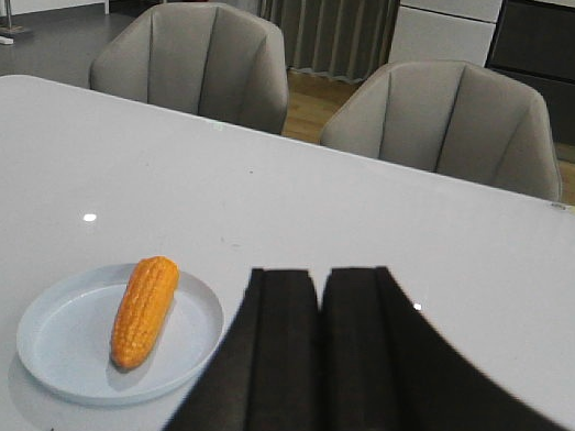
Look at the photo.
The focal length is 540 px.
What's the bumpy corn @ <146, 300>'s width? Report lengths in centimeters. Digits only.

4.2

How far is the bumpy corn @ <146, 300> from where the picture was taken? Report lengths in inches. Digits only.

20.3

